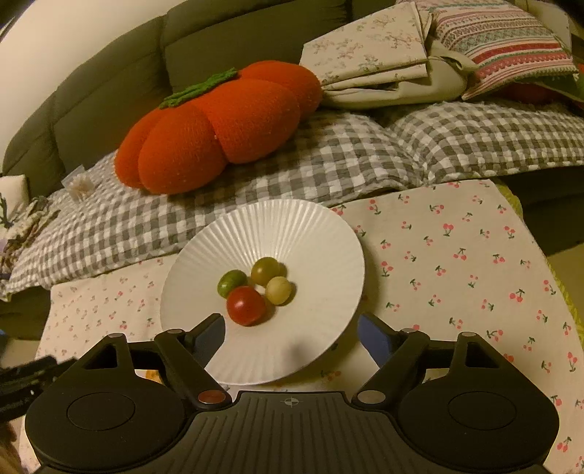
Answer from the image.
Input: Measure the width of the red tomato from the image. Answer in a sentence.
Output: The red tomato is approximately 3.7 centimetres in width.
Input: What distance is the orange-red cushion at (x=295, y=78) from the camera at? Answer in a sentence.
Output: The estimated depth of the orange-red cushion at (x=295, y=78) from the camera is 33.5 centimetres.
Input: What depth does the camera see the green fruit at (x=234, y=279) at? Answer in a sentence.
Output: Measured from the camera, the green fruit at (x=234, y=279) is 27.4 centimetres away.
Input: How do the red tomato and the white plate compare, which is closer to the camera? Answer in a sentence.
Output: In the comparison between the red tomato and the white plate, the closer to the camera is the red tomato.
